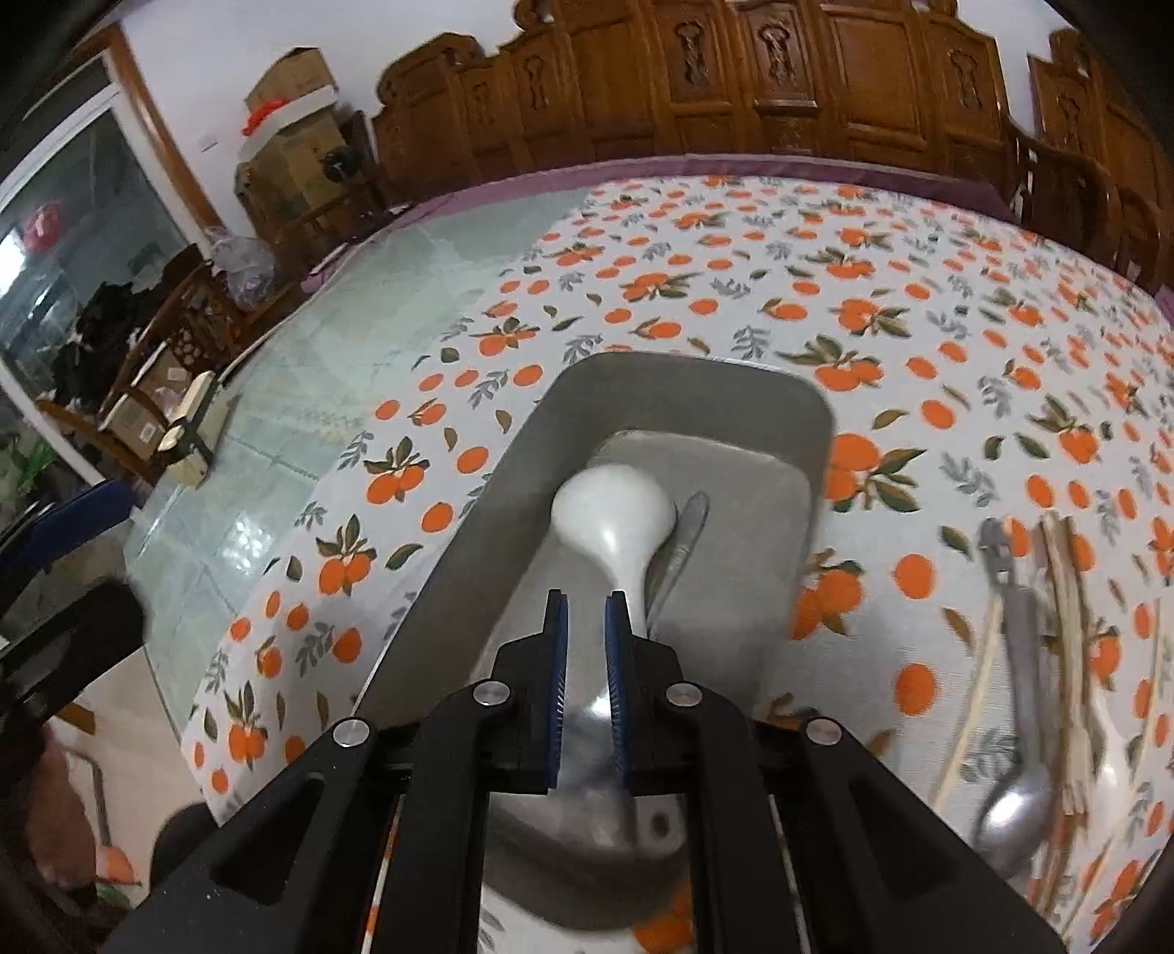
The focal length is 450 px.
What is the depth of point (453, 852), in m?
0.044
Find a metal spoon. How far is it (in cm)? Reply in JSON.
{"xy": [681, 528], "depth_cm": 19.9}
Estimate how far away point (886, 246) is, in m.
0.292
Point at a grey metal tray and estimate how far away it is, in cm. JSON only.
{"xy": [691, 368], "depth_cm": 19.0}
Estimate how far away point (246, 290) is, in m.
1.233
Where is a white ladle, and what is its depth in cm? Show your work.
Pixel: (613, 505)
Edge pixels: (595, 565), (672, 502)
Span in pixels = √((672 - 595)² + (565 - 502)²) = 99 px
Actual span ≈ 4.2 cm
Depth = focal length · actual span / span in pixels = 450 · 4.2 / 99 = 19.1 cm
